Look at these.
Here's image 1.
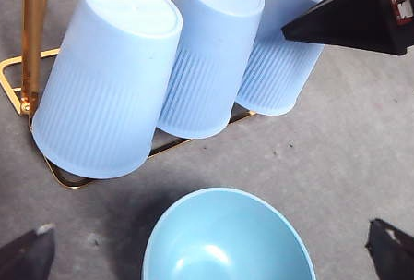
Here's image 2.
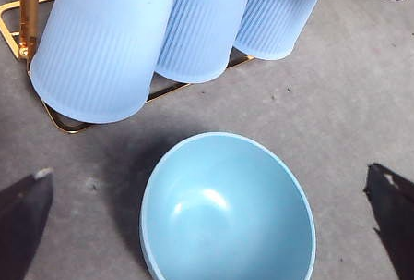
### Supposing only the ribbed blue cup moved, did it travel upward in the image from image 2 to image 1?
No

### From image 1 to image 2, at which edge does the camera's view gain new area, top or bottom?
Bottom

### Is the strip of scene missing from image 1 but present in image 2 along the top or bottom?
Bottom

